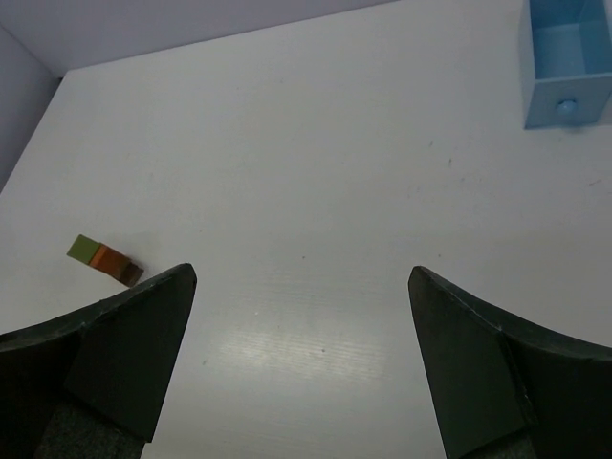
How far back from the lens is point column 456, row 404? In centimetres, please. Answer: 9.9 cm
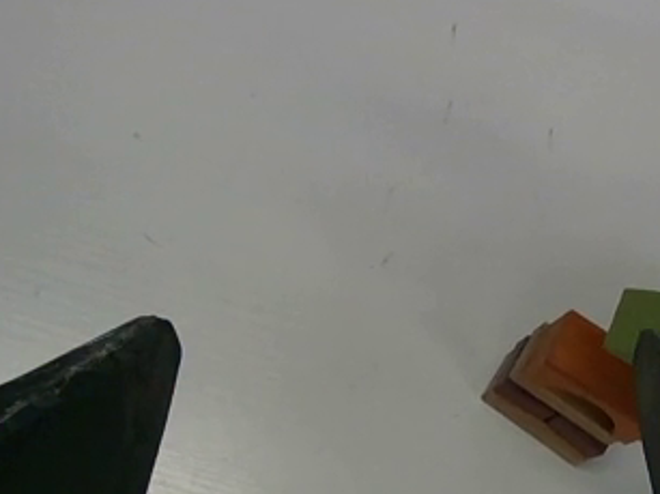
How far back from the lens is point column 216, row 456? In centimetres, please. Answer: 38.9 cm
